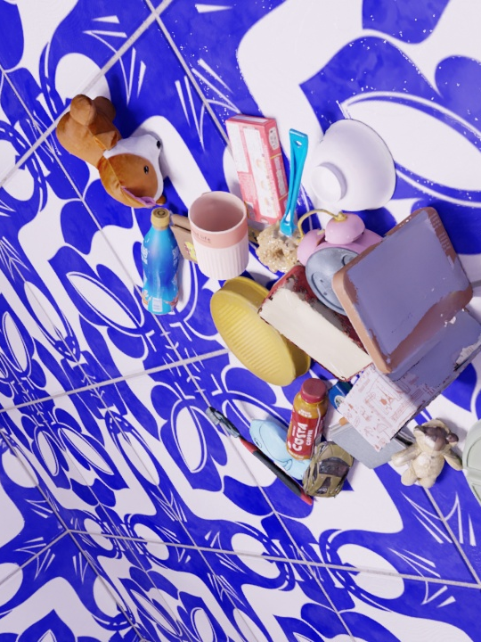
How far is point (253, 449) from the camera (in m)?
1.50
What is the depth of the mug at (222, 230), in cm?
120.6
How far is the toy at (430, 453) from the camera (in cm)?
119.3
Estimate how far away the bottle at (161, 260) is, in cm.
140.7
